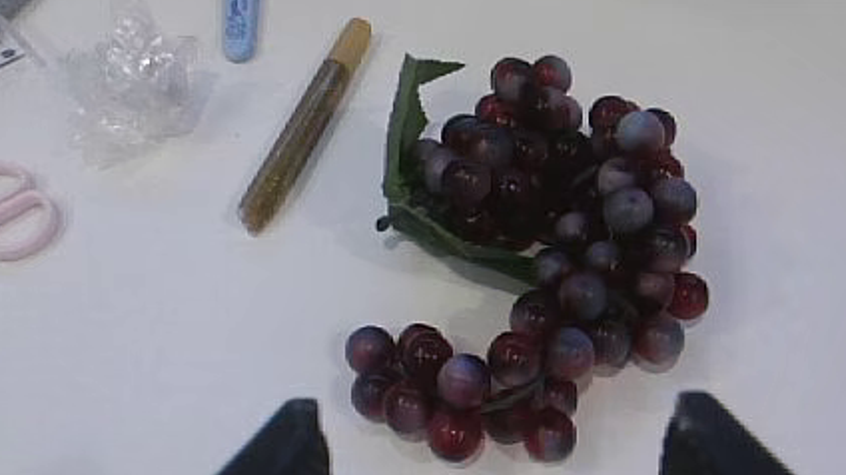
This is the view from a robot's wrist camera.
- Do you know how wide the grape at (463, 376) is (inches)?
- 0.7 in.
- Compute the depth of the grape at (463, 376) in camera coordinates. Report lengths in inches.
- 13.1 in.
